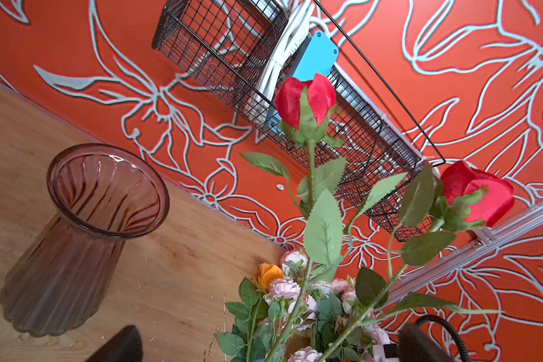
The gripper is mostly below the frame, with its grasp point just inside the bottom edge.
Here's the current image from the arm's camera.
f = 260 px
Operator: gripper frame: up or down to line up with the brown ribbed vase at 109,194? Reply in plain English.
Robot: To aim directly at the brown ribbed vase at 109,194, the end effector must shift, in its own frame, down.
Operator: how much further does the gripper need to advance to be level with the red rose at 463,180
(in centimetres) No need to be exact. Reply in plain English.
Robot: To be level with the red rose at 463,180, the gripper must still advance 15 centimetres.
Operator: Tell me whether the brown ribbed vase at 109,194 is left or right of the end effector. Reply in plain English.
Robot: Measured against the claw, the brown ribbed vase at 109,194 lies left.
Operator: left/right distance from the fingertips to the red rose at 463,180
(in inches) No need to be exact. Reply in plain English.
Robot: For the fingers to line up with the red rose at 463,180, the hand should shift 7 inches right.
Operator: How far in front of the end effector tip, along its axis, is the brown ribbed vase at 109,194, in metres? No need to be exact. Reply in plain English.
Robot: For the fingertips to be even with the brown ribbed vase at 109,194, the arm must advance 0.17 metres.
